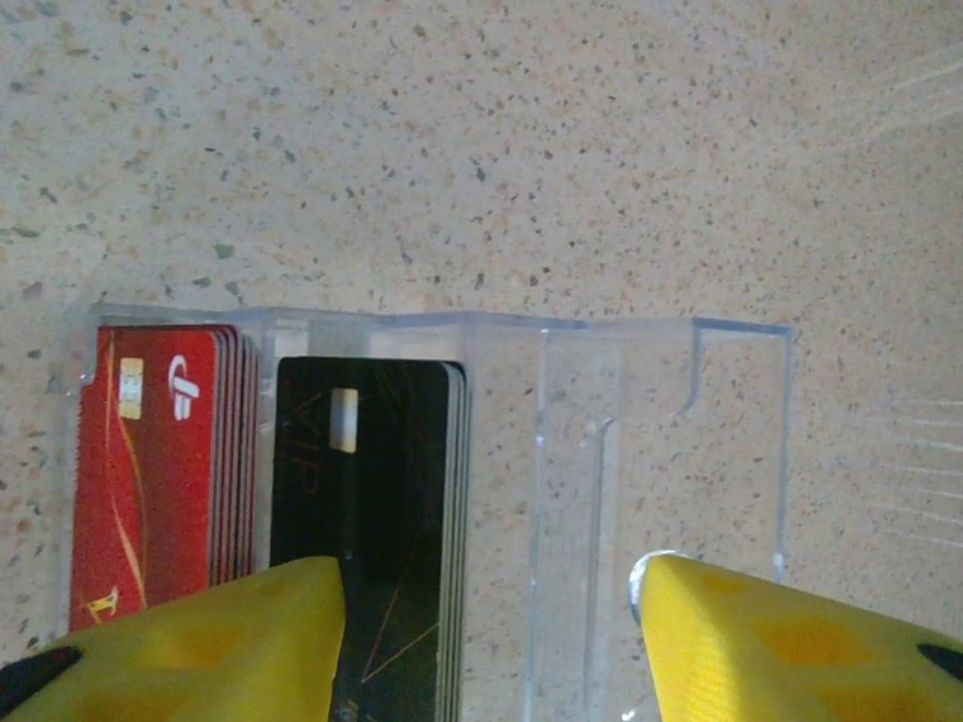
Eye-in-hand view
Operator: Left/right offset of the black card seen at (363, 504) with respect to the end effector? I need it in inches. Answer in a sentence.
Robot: The lateral offset of the black card seen at (363, 504) from the gripper fingertips is 0.8 in to the left.
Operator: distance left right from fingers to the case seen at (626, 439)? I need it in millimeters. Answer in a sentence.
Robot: The horizontal offset in the image from the tool tip to the case seen at (626, 439) is 50 mm to the right.
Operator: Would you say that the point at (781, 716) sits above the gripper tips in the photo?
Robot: No.
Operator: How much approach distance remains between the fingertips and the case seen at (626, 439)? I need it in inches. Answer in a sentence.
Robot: Looking down the gripper's axis, the fingertips are behind the case seen at (626, 439) by 4.4 in.
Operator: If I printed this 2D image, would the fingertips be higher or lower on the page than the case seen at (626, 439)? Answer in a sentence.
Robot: The fingertips are lower in the 2D image.
